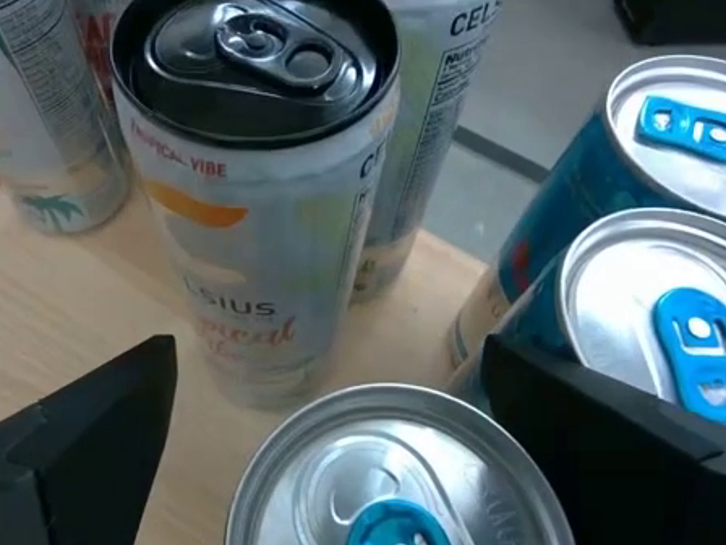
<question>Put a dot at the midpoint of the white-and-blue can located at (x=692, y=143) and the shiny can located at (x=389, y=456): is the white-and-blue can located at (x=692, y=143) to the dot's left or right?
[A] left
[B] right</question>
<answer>B</answer>
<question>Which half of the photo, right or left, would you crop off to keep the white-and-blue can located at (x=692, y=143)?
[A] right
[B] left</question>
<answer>B</answer>
